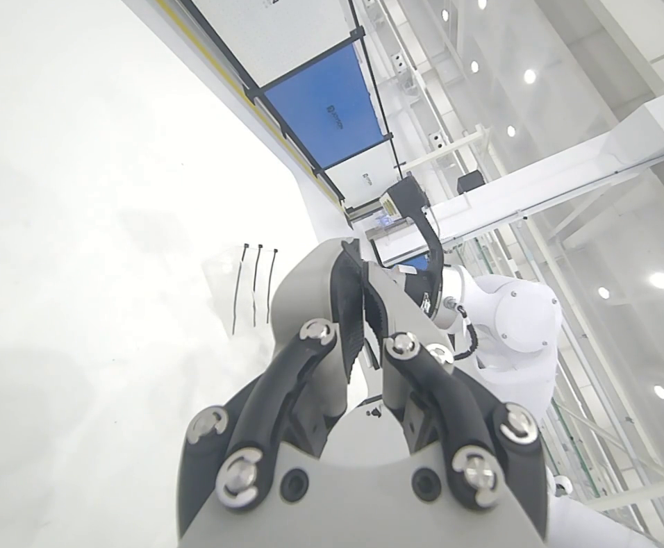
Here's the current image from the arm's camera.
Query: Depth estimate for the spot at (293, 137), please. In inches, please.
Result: Roughly 125.0 inches.
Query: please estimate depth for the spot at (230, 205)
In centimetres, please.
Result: Roughly 45.6 centimetres.
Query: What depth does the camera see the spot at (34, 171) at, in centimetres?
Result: Roughly 22.6 centimetres.
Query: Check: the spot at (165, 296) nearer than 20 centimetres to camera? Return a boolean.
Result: False
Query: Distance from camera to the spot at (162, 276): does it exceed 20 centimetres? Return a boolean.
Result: True
